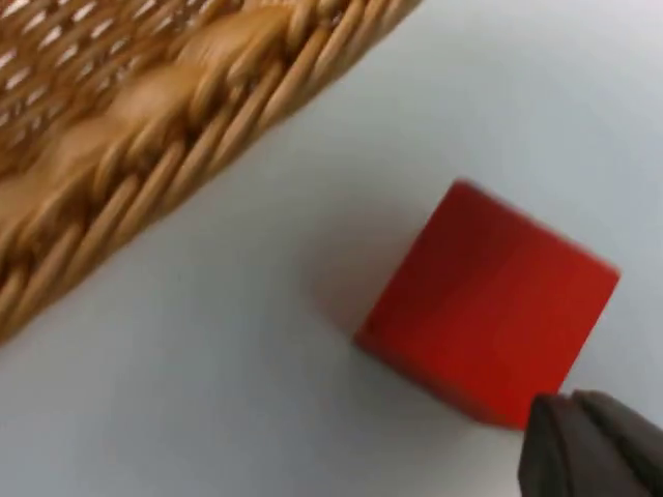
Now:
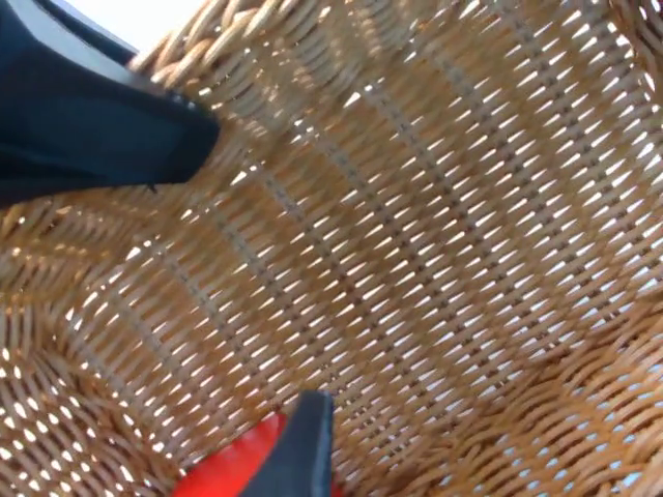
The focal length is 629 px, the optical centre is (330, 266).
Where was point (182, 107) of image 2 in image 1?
out of view
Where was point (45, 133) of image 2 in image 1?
out of view
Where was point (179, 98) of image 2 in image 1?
out of view
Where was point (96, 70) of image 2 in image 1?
out of view
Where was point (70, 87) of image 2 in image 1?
out of view
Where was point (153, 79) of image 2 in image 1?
out of view
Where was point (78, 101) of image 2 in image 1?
out of view
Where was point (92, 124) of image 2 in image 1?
out of view
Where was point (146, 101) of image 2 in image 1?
out of view
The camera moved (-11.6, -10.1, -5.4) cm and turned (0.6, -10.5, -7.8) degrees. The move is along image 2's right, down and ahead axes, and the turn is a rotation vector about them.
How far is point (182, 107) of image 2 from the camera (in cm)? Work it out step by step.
Same point in image 1: out of view, so can't triangulate
Estimated depth ≈ 17.9 cm
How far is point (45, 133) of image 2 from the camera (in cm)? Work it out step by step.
Same point in image 1: out of view, so can't triangulate
Estimated depth ≈ 15.6 cm
